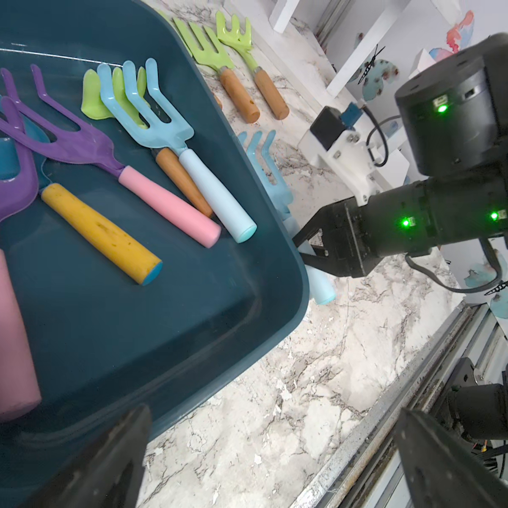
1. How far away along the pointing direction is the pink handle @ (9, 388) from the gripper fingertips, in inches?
2.1 inches
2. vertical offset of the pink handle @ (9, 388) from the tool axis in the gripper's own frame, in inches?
1.9 inches down
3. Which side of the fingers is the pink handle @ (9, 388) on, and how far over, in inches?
6.0 inches left
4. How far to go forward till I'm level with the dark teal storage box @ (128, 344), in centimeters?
11.0 centimeters
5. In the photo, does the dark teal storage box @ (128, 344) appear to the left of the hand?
yes
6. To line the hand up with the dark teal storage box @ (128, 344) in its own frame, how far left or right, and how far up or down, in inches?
4.5 inches left, 2.8 inches down
